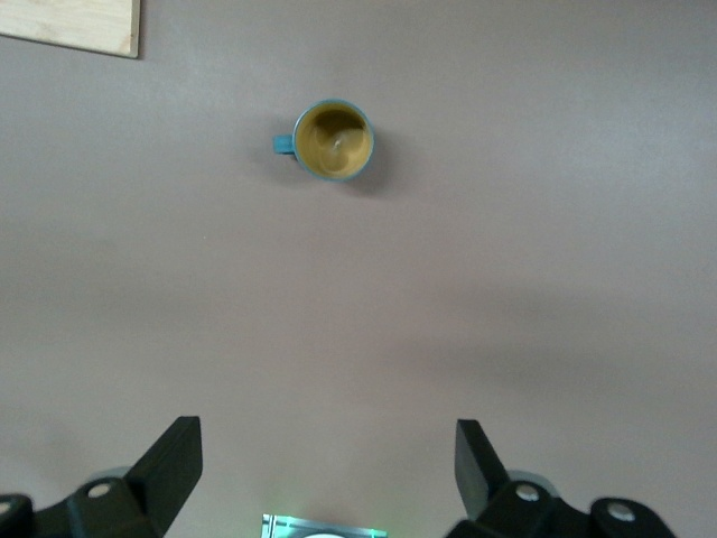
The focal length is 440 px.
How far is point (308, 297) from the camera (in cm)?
58.1
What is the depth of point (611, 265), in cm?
56.3
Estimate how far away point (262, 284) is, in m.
0.578
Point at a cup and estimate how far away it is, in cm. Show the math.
Position in the image: (332, 137)
Edges: (298, 119), (368, 161)
Size in the image = √((368 - 298)² + (161 - 119)²) = 82 px
Physical size ≈ 9.2 cm
Distance from the camera = focal length · physical size / size in the image = 440 · 9.2 / 82 = 49.4 cm
